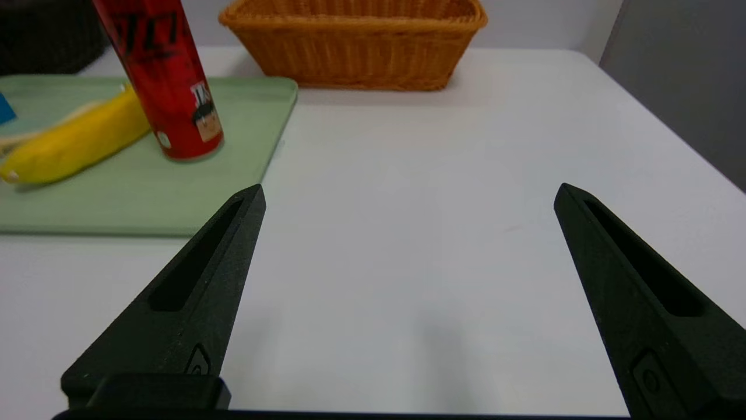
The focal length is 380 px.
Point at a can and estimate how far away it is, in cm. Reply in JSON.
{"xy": [146, 25], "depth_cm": 26.1}
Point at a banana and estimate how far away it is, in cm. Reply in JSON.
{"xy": [84, 140], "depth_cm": 31.6}
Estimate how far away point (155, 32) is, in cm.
26.6
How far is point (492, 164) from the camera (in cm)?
33.9
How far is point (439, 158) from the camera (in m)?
0.345
